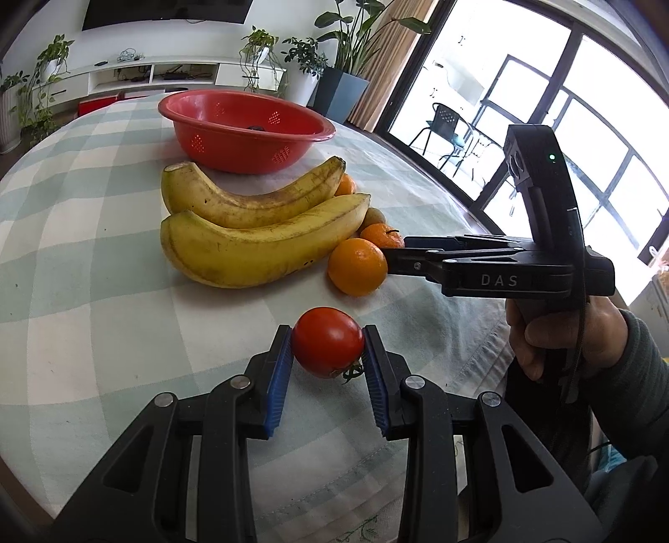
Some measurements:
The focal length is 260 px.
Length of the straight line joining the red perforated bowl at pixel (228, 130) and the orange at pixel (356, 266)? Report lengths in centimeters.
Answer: 13.6 centimeters.
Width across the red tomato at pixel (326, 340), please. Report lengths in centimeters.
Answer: 3.0 centimeters.
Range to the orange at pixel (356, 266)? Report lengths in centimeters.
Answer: 16.3 centimeters.
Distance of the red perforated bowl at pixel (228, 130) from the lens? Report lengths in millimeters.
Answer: 163 millimeters.
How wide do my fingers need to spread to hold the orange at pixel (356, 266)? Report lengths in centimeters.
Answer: 3.7 centimeters.
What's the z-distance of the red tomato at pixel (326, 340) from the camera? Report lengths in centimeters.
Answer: 10.1 centimeters.
